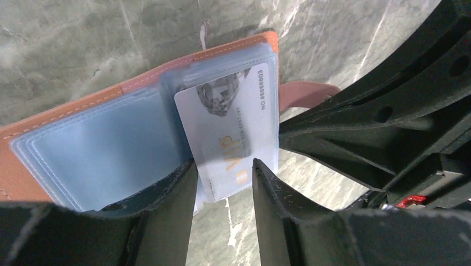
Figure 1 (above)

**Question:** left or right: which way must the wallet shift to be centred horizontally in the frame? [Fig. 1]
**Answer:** right

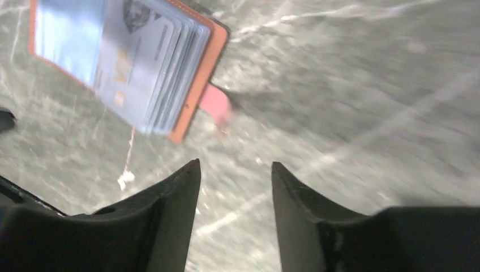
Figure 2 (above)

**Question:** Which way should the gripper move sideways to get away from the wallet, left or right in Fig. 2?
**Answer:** right

